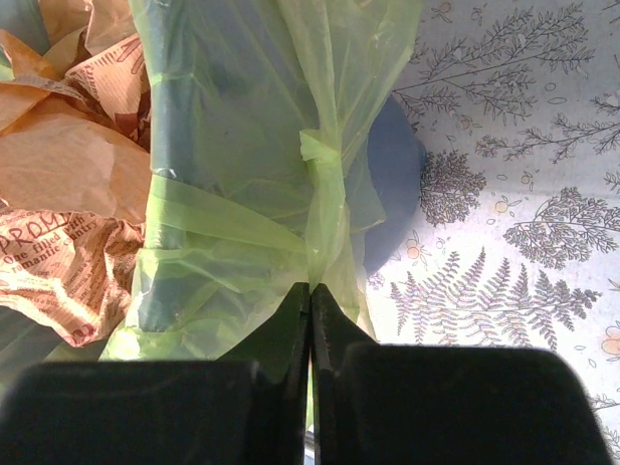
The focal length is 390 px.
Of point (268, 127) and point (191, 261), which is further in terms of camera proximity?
point (268, 127)

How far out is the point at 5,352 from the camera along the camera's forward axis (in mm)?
219

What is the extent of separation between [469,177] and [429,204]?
0.128 feet

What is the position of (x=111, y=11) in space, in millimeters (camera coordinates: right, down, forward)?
(-113, -125, 220)

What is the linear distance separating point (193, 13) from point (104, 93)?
4.00 inches

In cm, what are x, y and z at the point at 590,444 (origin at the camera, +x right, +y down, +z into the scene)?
(2.2, 1.6, 3.0)

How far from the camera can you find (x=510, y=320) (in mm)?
303

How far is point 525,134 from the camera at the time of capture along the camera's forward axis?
29.3 cm

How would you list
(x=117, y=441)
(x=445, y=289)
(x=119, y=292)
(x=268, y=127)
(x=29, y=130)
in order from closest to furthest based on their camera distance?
(x=117, y=441), (x=268, y=127), (x=29, y=130), (x=119, y=292), (x=445, y=289)

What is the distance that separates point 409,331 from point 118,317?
9.63 inches

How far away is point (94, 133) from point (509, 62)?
28.9cm

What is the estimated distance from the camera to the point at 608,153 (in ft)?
0.87

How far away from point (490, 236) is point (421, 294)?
3.01 inches

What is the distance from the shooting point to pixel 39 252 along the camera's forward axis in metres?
0.18

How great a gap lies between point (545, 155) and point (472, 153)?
5.1 centimetres

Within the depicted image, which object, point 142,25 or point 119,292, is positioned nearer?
point 142,25

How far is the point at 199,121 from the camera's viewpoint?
0.380ft

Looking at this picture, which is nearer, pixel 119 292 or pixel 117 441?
pixel 117 441

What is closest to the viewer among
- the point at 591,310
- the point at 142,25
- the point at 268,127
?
the point at 142,25

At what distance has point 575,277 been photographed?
0.28 m

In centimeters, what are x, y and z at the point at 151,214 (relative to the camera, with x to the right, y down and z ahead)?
(-4.4, -0.5, 10.9)

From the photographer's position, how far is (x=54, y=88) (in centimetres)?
18.6

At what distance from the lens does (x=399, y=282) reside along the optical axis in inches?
13.89
